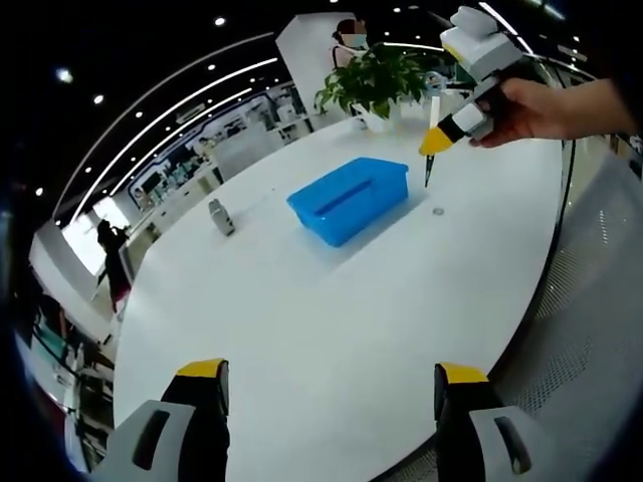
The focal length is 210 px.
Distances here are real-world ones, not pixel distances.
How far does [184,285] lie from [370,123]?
787mm

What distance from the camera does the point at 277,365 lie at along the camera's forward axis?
0.201m

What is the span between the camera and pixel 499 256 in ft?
0.633

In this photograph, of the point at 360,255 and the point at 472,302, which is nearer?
the point at 472,302

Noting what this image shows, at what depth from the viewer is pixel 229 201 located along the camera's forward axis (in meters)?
0.642

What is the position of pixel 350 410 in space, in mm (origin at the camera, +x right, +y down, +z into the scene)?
(14, 129, 149)

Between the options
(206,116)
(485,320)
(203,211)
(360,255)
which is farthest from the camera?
(206,116)

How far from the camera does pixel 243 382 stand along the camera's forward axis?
0.195 meters

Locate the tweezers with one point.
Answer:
[428, 172]

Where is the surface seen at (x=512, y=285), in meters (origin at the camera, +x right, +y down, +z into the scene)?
(0.190, 0.028, 0.164)

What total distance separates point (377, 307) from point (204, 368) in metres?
0.170

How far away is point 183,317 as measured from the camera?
0.309 metres

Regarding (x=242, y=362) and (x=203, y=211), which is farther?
(x=203, y=211)

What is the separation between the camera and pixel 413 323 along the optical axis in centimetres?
18.6

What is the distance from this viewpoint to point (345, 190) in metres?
0.377

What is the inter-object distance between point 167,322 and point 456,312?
482 mm

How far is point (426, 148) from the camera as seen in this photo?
0.654 ft

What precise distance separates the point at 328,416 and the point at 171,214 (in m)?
2.798
